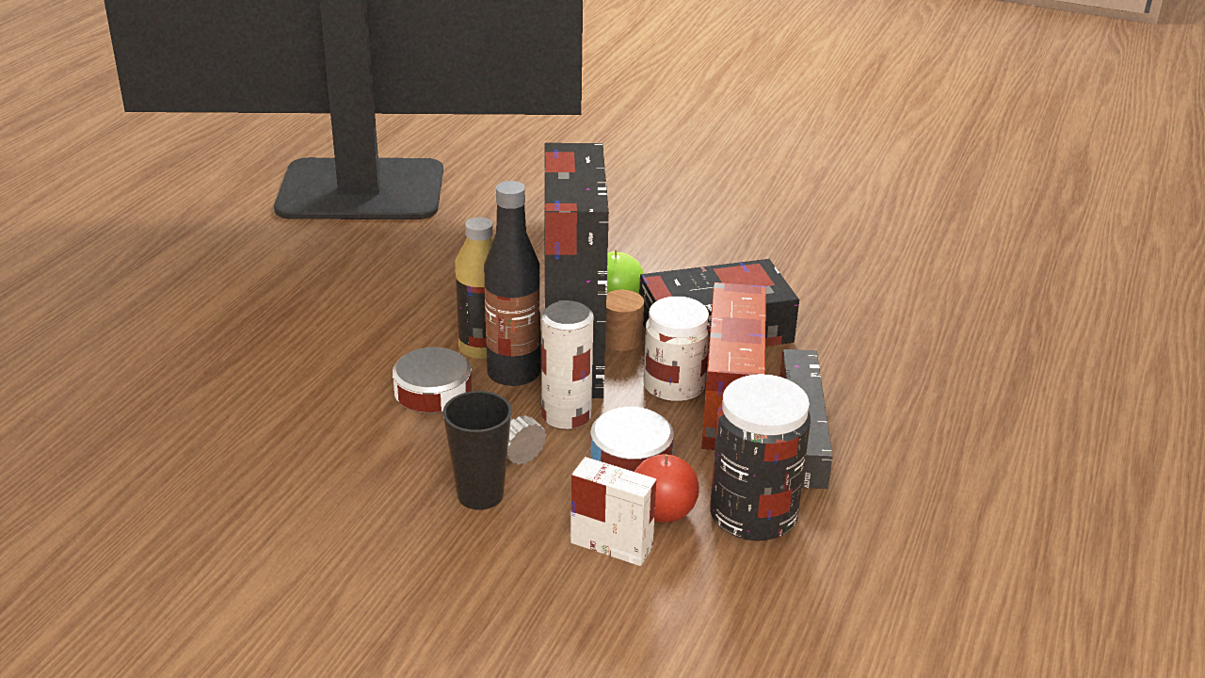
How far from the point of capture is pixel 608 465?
1260mm

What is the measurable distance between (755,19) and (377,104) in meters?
0.926

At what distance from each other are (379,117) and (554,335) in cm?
84.7

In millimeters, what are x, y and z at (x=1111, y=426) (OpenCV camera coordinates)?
(551, 94, 1472)

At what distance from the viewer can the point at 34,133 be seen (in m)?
2.022

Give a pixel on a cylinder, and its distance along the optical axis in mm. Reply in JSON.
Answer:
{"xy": [624, 320], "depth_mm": 1550}

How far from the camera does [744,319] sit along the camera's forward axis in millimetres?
1448

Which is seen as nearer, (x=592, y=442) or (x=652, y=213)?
(x=592, y=442)

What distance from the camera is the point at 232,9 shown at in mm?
1739

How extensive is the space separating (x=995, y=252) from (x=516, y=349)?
0.691m

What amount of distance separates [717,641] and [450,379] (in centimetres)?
43.5

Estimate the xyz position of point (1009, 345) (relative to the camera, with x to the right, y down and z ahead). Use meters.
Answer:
(0.479, 0.007, 1.600)

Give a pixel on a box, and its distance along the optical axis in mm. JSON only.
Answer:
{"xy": [732, 346], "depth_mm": 1405}

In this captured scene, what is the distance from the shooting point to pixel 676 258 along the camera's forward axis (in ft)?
5.752

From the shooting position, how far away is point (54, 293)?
1650mm

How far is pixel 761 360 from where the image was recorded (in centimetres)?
138.4

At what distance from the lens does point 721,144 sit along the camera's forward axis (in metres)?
2.040

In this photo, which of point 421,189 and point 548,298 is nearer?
point 548,298

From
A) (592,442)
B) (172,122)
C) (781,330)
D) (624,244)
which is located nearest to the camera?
(592,442)
